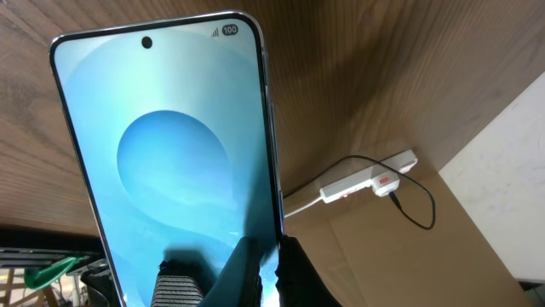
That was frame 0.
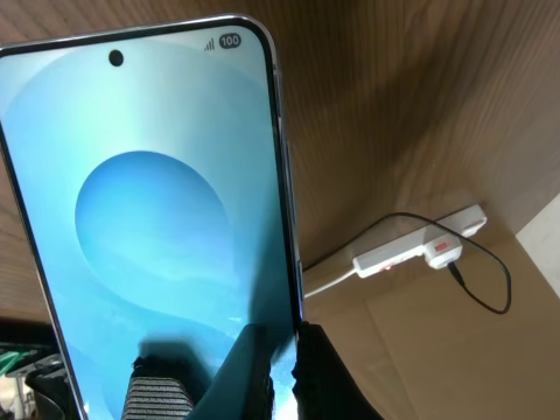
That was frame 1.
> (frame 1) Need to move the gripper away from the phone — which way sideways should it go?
right
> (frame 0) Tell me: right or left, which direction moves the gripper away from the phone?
right
